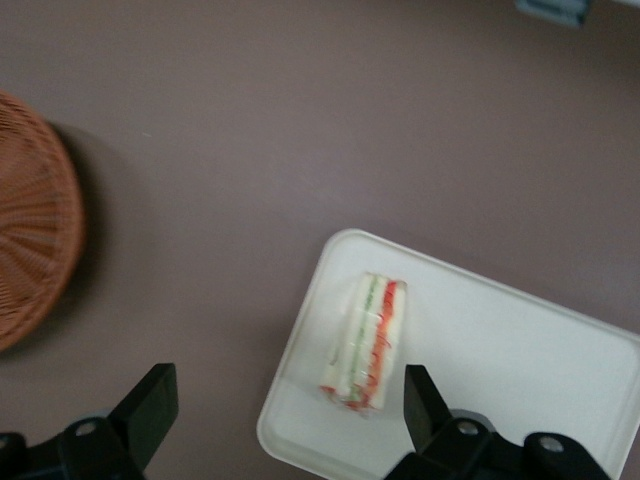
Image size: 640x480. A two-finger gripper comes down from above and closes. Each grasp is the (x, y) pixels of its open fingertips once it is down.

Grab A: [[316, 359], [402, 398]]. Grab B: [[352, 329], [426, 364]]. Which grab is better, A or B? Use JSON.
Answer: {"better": "A", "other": "slips"}

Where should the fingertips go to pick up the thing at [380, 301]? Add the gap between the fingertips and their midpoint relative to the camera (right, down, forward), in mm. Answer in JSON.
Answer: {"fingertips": [[317, 363], [408, 371]], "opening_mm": 84, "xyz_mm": [37, 113, 359]}

